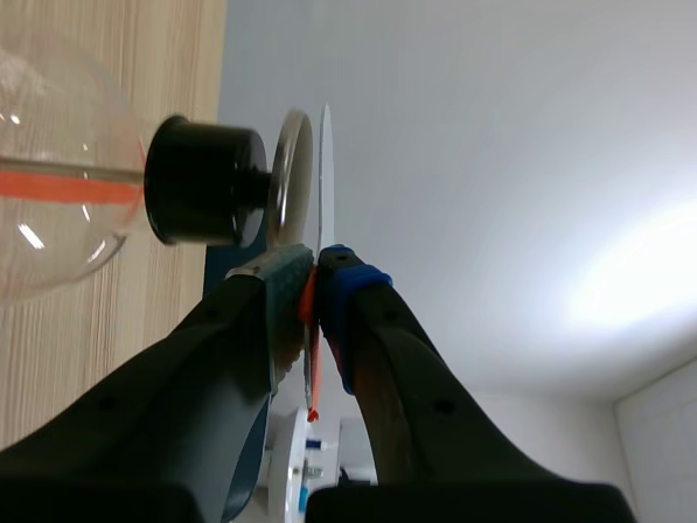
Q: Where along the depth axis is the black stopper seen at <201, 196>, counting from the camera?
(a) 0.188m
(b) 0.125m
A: (b)
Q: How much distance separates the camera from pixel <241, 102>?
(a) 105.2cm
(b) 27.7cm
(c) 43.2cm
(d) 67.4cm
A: (a)
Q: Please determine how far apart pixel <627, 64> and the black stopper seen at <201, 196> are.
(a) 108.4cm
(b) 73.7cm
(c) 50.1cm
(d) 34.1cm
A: (a)
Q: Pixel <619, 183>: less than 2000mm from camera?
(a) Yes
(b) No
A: (a)
